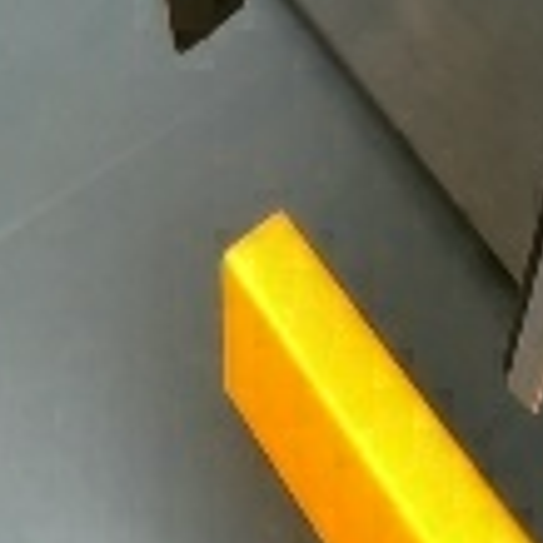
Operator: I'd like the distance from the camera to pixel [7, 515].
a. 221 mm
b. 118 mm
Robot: a
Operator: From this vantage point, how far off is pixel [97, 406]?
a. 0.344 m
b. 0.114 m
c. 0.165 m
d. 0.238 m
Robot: d
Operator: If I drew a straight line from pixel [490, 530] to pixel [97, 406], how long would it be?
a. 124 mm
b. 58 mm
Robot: a
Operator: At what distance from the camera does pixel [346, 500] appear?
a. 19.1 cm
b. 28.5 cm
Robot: a
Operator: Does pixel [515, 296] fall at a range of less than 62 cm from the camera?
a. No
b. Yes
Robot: b
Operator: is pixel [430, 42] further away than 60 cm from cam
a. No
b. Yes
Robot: a
